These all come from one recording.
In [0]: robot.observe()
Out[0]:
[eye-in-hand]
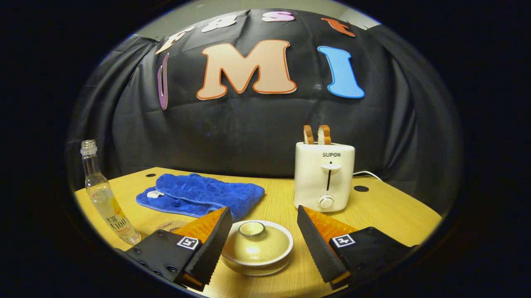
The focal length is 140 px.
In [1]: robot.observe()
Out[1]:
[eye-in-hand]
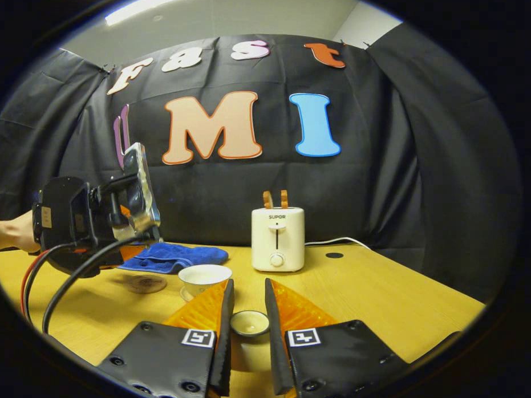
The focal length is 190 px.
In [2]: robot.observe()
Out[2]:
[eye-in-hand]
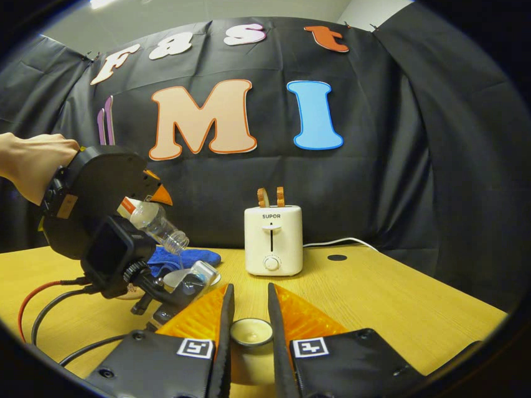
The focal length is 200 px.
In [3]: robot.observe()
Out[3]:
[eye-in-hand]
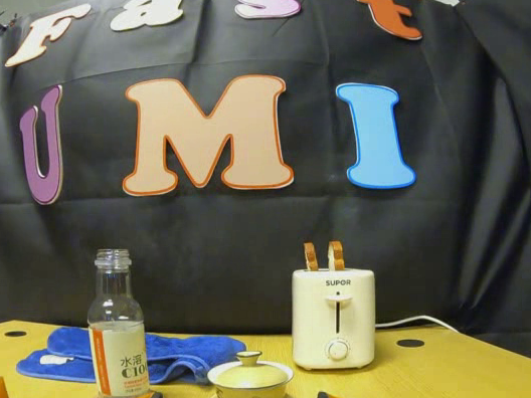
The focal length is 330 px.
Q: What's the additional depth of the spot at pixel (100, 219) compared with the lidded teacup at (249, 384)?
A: Around 0.421 m
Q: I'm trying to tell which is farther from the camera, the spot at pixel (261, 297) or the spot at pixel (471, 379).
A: The spot at pixel (261, 297)
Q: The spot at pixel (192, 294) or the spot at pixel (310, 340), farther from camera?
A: The spot at pixel (192, 294)
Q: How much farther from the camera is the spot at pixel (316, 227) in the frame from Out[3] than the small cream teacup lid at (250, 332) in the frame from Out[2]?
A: 0.609 m
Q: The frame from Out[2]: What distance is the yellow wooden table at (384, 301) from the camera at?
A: Around 0.240 m
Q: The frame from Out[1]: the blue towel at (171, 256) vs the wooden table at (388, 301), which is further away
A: The blue towel
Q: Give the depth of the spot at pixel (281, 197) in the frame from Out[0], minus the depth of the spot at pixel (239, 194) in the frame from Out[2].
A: -0.281 m
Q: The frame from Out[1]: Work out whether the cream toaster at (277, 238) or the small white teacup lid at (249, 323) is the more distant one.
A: The cream toaster
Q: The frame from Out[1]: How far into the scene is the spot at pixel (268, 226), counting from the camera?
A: Around 0.405 m
